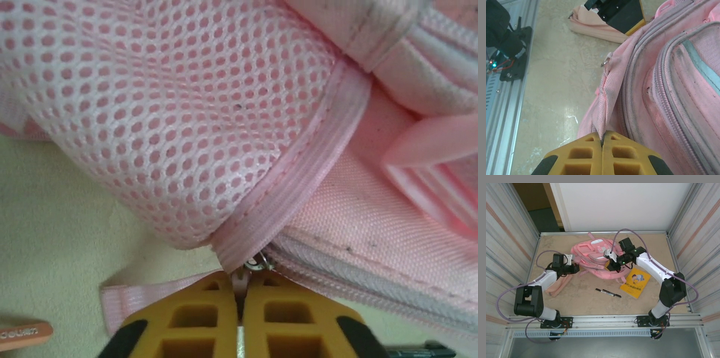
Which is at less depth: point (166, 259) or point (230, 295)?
point (230, 295)
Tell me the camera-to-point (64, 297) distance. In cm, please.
14.2
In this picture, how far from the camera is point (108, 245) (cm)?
15.7
